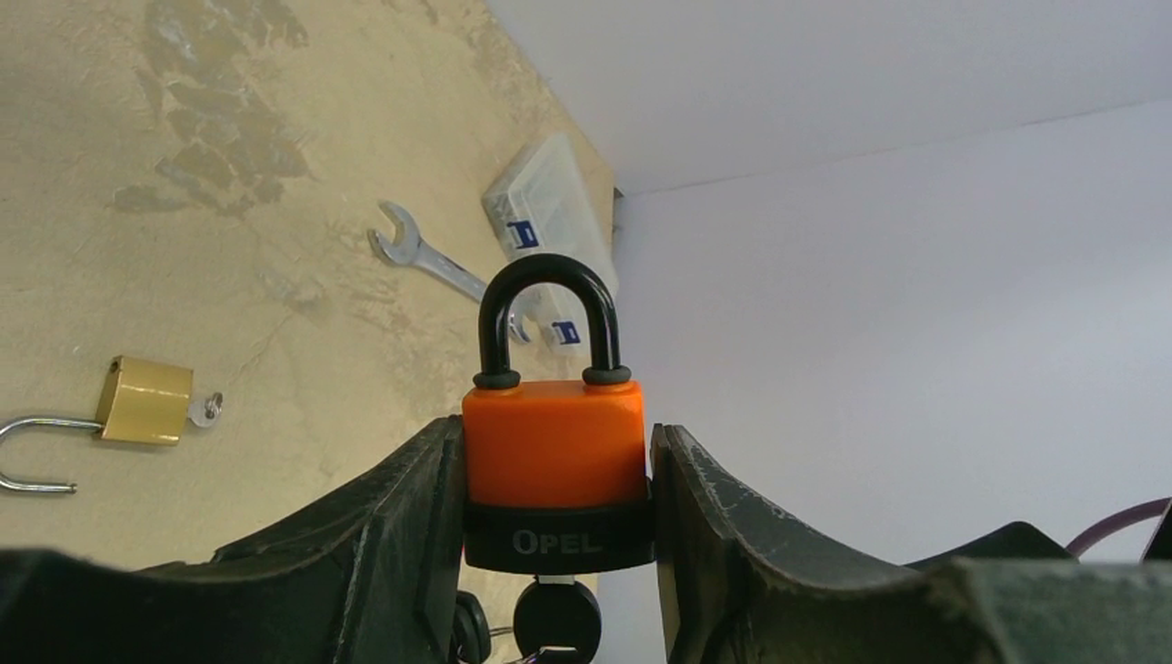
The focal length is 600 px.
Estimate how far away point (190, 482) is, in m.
0.291
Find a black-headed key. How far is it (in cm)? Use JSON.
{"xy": [557, 617], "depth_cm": 14.8}
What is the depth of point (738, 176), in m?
0.852
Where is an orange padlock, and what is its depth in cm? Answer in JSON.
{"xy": [553, 450], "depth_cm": 12.8}
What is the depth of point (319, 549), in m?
0.070
